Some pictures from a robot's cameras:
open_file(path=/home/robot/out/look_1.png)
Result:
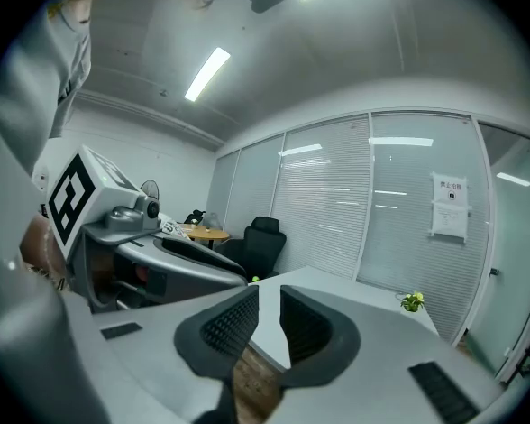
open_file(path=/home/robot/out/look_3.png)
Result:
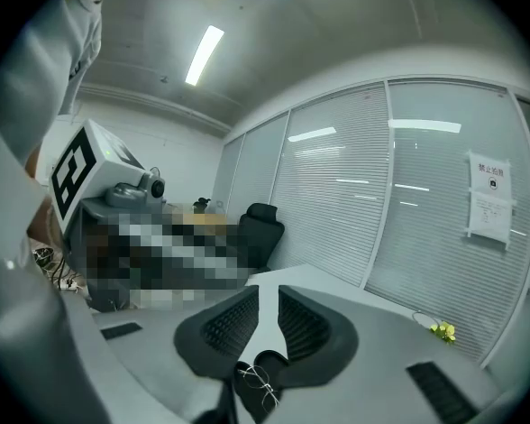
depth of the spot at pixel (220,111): 2.58 m.
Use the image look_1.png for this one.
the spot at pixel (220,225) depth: 2.38 m.
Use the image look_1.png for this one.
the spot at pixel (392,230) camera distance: 0.80 m.
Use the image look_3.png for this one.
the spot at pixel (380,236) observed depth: 0.66 m.
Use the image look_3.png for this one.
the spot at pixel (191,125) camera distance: 2.44 m.
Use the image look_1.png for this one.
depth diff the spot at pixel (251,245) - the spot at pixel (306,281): 0.64 m.
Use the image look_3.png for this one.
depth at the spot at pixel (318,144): 1.07 m.
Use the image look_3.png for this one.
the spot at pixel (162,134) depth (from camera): 2.19 m.
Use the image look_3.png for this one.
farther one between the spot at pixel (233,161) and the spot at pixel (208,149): The spot at pixel (208,149).
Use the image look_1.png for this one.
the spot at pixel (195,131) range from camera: 2.24 m.
